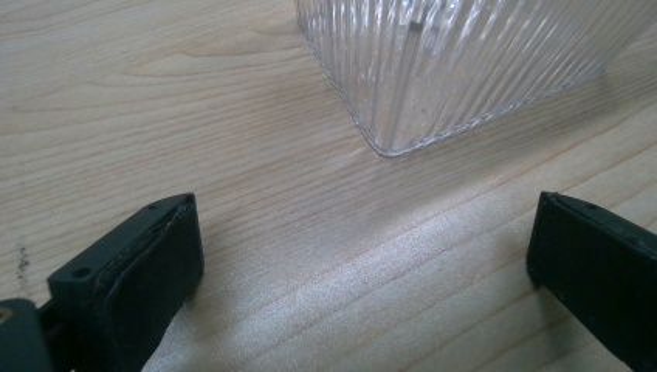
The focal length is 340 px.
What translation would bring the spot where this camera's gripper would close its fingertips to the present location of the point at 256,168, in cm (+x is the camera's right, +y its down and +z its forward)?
(-3.4, -1.4, 0.0)

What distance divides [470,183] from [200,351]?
95 millimetres

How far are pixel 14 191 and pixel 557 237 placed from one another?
159 mm

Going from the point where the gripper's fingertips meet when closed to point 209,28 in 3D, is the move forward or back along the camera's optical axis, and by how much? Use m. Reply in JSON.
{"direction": "forward", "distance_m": 0.031}

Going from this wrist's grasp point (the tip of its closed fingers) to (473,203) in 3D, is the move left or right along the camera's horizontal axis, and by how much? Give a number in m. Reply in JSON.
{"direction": "right", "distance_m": 0.037}

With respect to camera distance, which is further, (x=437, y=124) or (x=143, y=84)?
(x=143, y=84)

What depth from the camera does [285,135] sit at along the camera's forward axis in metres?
0.119

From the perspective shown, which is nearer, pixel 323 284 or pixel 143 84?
pixel 323 284

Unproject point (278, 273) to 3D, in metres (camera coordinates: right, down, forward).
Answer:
(-0.015, 0.026, 0.098)

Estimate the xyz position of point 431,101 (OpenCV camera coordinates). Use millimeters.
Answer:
(29, -24, 95)

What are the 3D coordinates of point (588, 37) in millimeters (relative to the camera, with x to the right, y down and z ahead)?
(78, -45, 101)

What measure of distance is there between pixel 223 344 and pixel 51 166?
8.5cm

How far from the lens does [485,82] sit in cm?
9.9

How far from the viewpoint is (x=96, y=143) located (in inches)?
4.62

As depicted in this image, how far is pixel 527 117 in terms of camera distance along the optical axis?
12.2 centimetres

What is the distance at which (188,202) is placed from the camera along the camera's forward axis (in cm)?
8.0

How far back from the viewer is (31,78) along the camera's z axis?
0.131 m

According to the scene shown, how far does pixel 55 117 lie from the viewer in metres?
0.123

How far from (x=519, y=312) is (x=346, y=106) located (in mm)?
86

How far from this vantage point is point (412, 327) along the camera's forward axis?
0.092 metres

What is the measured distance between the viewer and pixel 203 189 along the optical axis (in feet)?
0.361

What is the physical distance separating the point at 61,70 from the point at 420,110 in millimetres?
140

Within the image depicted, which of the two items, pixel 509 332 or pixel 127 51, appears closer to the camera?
pixel 509 332

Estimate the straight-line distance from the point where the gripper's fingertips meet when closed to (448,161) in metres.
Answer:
0.035

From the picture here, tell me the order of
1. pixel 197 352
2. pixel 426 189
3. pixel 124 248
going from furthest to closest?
pixel 426 189 → pixel 197 352 → pixel 124 248

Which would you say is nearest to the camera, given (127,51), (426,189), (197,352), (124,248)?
(124,248)

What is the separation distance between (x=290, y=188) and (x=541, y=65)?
0.287 feet
